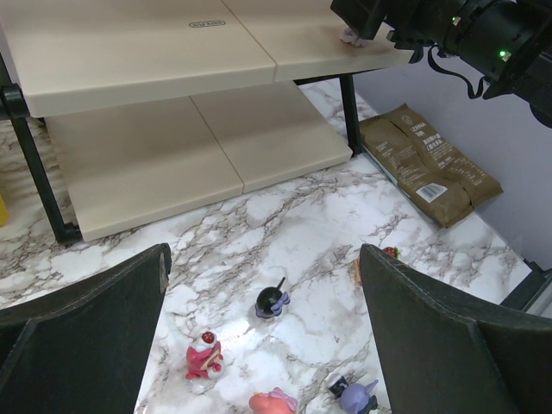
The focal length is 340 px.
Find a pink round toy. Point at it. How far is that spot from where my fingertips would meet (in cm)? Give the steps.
Where the fingertips would meet: at (263, 253), depth ~ 14.9 cm
Pink round toy: at (277, 401), depth ~ 34.2 cm
Forward = object depth - fingertip depth = 34.2 - 14.9 = 19.3 cm
Right of the fingertips ~ 0.5 cm
Down from the fingertips ~ 17.5 cm
Total distance = sqrt(forward**2 + right**2 + down**2) = sqrt(19.3**2 + 0.5**2 + 17.5**2) = 26.1 cm
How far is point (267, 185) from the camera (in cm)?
55.3
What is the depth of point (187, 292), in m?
0.433
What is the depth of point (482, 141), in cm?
66.6
